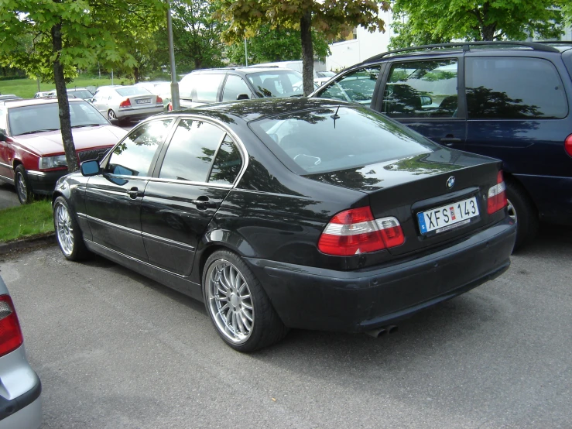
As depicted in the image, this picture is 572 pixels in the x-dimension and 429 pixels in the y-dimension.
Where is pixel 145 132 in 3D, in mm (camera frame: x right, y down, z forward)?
(-1204, -698, 5246)

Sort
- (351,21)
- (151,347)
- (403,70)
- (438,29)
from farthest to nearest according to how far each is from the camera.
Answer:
(438,29), (351,21), (403,70), (151,347)

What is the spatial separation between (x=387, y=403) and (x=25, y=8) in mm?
6307

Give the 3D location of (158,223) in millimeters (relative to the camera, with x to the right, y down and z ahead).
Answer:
(-966, 67, 4641)

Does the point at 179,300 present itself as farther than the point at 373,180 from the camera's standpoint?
Yes

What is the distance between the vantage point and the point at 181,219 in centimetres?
438

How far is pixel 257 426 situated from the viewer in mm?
3197

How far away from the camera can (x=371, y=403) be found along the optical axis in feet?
11.0

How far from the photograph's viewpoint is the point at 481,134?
5.70 metres

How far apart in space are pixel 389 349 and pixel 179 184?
189 cm

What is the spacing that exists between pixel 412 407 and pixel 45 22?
20.6 feet

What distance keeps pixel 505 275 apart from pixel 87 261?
412 cm

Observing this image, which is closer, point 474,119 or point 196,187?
point 196,187

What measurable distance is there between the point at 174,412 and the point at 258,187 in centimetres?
143

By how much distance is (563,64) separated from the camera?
521 centimetres

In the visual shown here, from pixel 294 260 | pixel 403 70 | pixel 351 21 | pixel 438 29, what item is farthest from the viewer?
pixel 438 29

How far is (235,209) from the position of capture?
3941 mm

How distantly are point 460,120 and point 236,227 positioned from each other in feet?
9.71

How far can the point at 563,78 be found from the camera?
17.0 ft

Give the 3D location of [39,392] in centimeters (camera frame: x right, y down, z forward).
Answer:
(-110, 79, 272)

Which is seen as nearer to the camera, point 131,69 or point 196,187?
point 196,187

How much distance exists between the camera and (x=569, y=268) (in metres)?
5.27

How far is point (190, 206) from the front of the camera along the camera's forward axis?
4.31m
